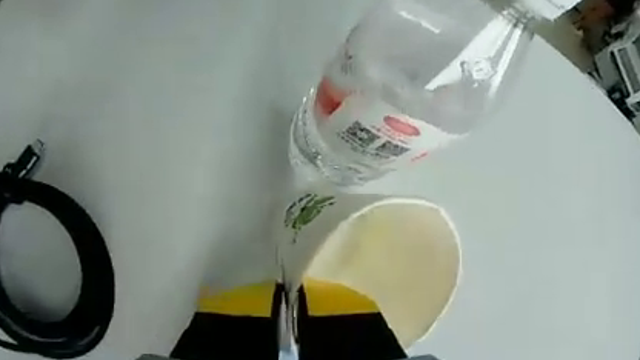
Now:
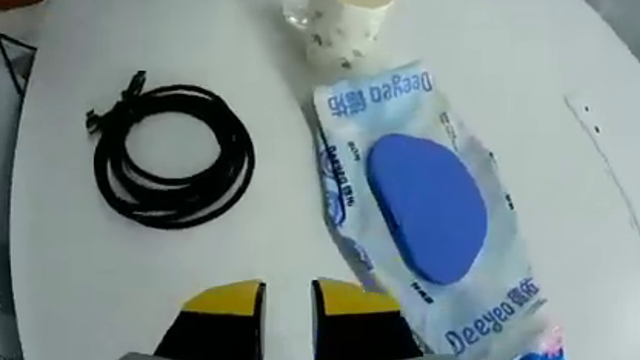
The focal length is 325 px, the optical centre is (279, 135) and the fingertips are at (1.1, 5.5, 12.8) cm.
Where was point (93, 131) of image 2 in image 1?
out of view
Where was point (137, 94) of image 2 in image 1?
[22, 177]
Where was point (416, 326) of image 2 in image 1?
out of view
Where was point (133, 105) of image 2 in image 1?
[11, 187]
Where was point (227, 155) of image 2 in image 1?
[73, 320]
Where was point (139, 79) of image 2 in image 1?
[29, 156]
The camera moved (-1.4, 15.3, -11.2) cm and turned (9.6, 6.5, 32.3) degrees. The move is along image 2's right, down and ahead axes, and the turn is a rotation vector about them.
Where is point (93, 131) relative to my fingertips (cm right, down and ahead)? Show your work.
In image 1: out of view, so can't triangulate
Depth: about 21.1 cm
Right of the camera: about -13.7 cm
Down from the camera: about -0.3 cm
From the fingertips = (right, down, depth) - fingertips = (-13.7, -0.3, 21.1) - (1.1, 5.5, 12.8) = (-14.8, -5.8, 8.3) cm
Is that point where the fingertips would close? no
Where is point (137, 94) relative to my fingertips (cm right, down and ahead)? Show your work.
In image 1: (22, 177)
Lens distortion: too large to triangulate
Depth: about 22.3 cm
Right of the camera: about -10.5 cm
Down from the camera: about -3.0 cm
From the fingertips = (right, down, depth) - fingertips = (-10.5, -3.0, 22.3) - (1.1, 5.5, 12.8) = (-11.6, -8.5, 9.5) cm
Is that point where the fingertips would close? no
